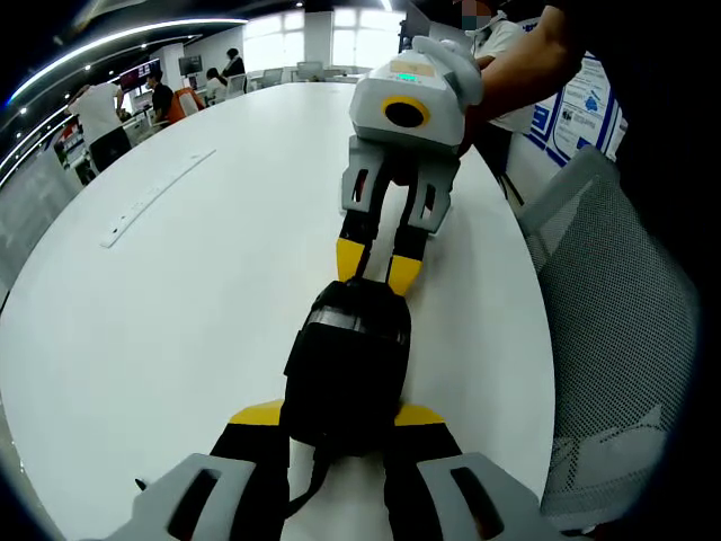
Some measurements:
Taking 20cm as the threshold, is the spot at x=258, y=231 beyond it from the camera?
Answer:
yes
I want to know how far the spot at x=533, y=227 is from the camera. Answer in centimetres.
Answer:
Roughly 30cm.
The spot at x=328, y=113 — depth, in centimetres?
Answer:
Maybe 57cm.
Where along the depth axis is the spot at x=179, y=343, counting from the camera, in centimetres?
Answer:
Roughly 17cm from the viewpoint.
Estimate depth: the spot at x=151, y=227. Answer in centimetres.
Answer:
Maybe 26cm.
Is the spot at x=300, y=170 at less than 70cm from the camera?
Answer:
yes
